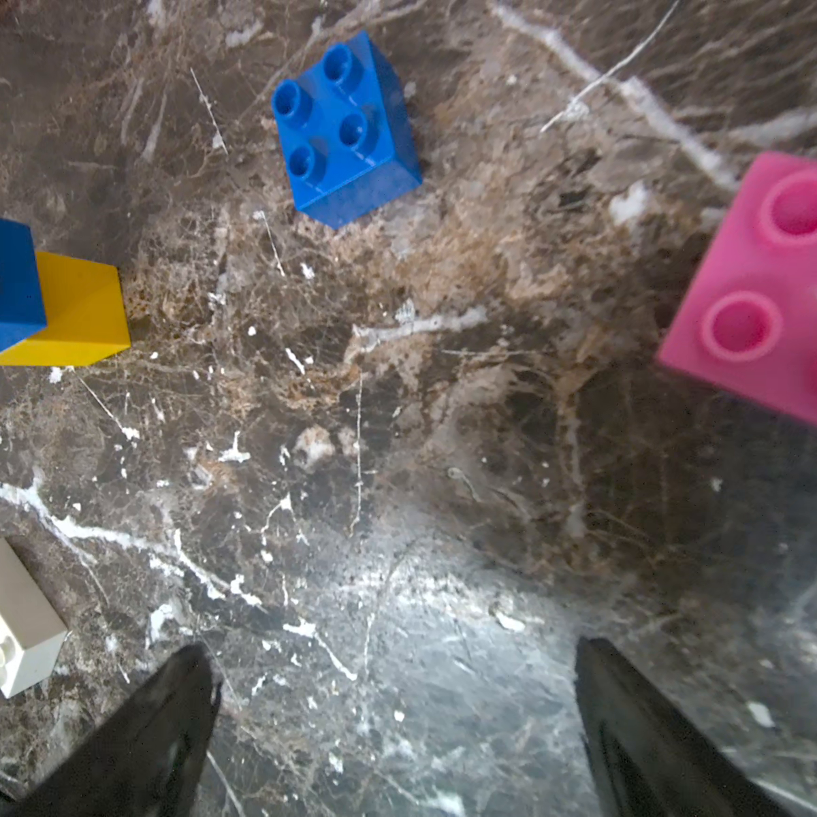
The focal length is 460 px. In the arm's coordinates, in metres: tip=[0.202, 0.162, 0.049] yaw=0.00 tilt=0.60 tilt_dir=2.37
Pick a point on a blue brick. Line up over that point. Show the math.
Blue brick: pixel (339, 109)
Going straight down, the gripper lands at: (461, 586)
Error right in the image: about -0.027 m
Error up in the image: about 0.120 m
Image right, in the arm's axes = (cos(yaw), sin(yaw)) = (cos(0.00), sin(0.00)) = (1.000, 0.000)
Image up, in the arm's axes = (-sin(yaw), cos(yaw)) = (0.000, 1.000)
Move = error right * image right + error up * image up = -0.027 * (1.000, 0.000) + 0.120 * (0.000, 1.000) = (-0.027, 0.120) m
Goal = tip + move = (0.202, 0.162) + (-0.027, 0.120) = (0.175, 0.282) m
Length of the move = sqrt((-0.027)^2 + 0.120^2) = 0.123 m
Lined up to begin with (within 0.02 m)? 0.123 >= 0.02, so no
